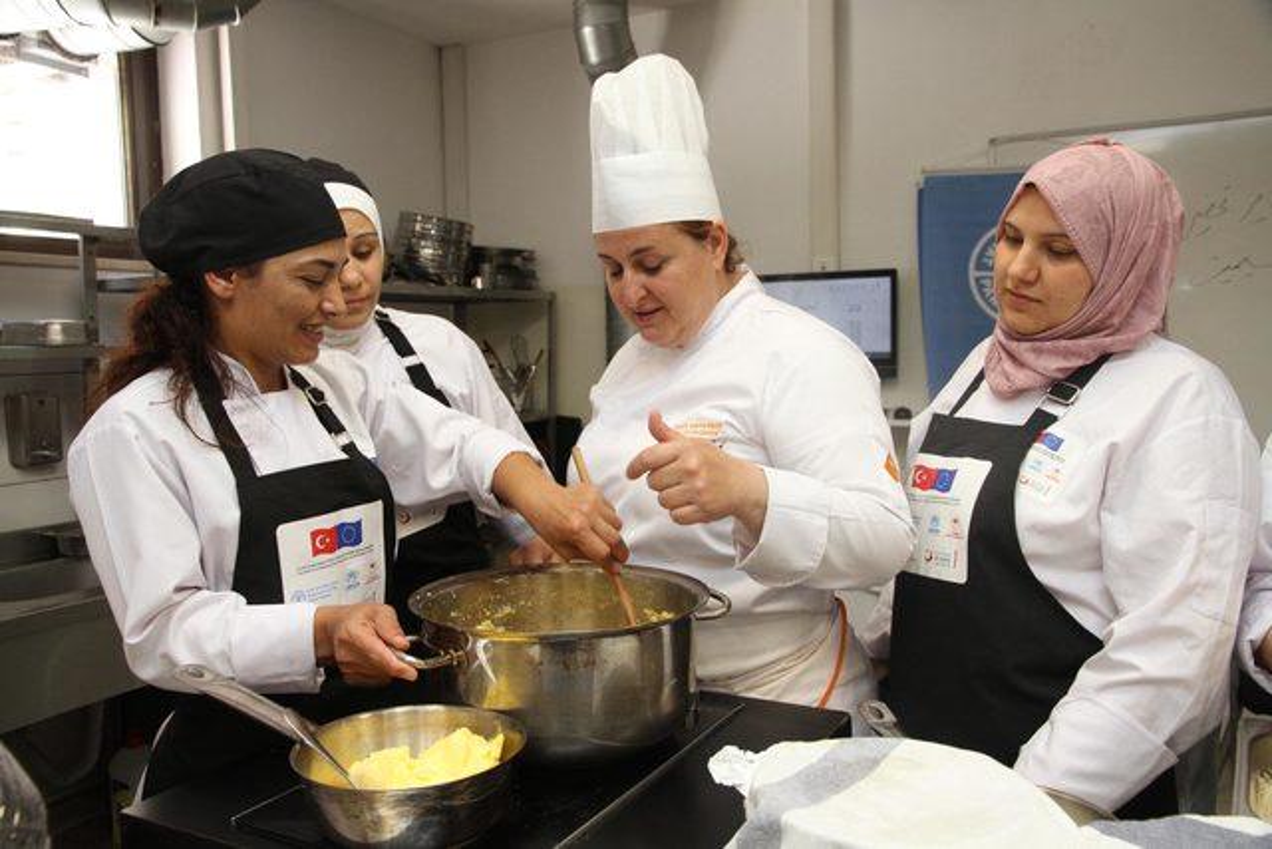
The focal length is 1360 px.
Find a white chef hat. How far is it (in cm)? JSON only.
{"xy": [650, 148], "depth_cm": 217.3}
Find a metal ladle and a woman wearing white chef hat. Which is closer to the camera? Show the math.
Metal ladle: pixel (259, 710), depth: about 148.0 cm
Woman wearing white chef hat: pixel (734, 414), depth: about 205.0 cm
Comparison: 148.0 < 205.0
Answer: metal ladle
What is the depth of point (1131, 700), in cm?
179.5
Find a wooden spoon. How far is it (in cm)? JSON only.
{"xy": [607, 561], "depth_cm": 184.9}
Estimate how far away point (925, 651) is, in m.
2.054
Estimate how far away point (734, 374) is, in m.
2.054
